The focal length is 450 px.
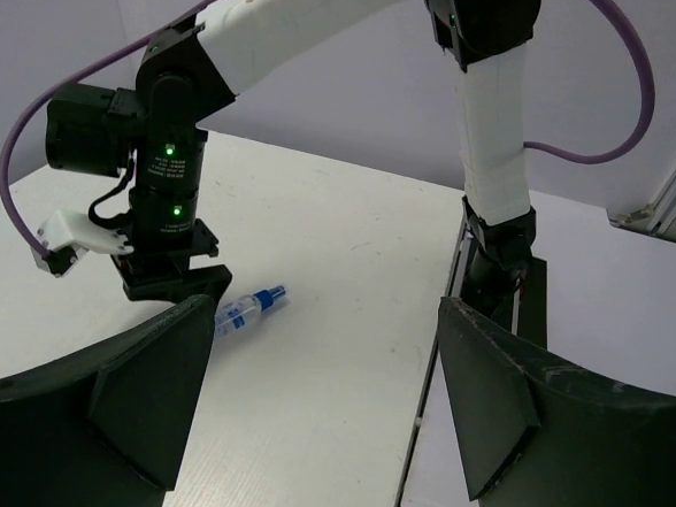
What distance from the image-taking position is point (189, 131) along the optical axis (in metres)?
0.365

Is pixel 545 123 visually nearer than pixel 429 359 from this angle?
No

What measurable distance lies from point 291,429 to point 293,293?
0.613 ft

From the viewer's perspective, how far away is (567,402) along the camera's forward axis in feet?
0.209

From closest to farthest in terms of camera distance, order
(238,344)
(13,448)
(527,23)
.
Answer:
(13,448) < (527,23) < (238,344)

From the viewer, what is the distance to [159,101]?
1.129 feet

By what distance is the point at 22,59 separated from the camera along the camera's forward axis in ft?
2.358

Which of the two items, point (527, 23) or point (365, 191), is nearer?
point (527, 23)

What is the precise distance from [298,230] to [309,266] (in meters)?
0.082

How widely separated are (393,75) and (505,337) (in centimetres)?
74.7

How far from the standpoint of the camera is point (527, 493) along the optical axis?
0.254ft

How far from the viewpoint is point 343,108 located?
0.842 metres

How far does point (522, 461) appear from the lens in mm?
79

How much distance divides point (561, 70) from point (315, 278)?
19.33 inches

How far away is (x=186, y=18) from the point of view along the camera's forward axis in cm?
35.4

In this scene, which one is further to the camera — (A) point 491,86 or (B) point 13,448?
(A) point 491,86

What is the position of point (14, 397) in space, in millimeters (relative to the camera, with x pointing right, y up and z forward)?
(-47, -21, 65)

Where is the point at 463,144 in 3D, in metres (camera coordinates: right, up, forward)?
(0.129, 0.112, 0.460)

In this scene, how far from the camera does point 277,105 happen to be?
0.883 metres

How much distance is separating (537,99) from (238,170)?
515 millimetres

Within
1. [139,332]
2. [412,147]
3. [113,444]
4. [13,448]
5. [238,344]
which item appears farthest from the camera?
[412,147]

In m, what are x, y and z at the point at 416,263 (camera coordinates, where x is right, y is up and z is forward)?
(0.114, -0.015, 0.653)

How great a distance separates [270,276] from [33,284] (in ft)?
0.977
